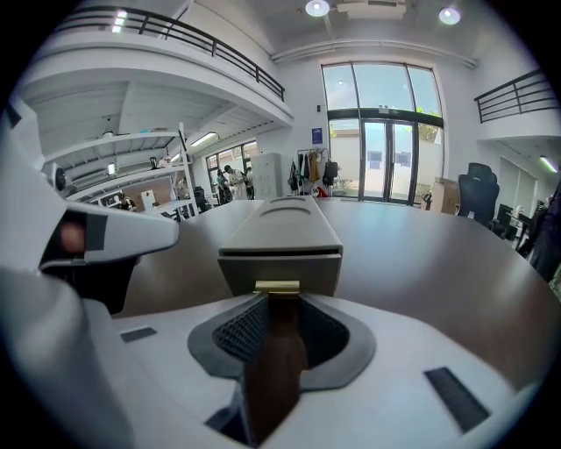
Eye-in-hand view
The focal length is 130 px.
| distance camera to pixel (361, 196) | 395 cm |
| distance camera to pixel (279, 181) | 442 cm |
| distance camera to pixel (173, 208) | 135 cm |
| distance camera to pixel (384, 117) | 265 cm |
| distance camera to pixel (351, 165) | 372 cm |
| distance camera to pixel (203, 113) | 236 cm |
